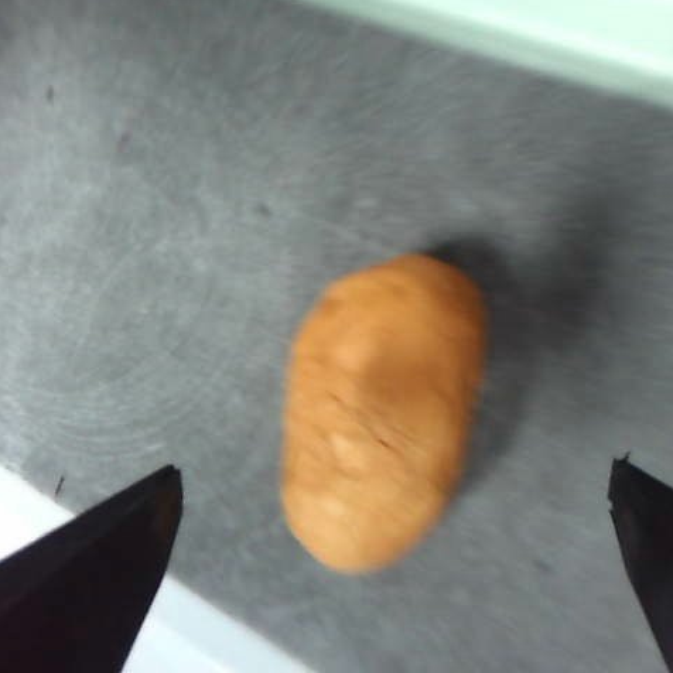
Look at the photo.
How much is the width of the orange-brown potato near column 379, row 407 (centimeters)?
5.1 cm or so.
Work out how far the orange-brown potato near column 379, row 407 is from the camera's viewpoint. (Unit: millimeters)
Roughly 163 mm.
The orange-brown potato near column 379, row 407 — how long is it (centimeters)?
It comes to about 8.8 cm.
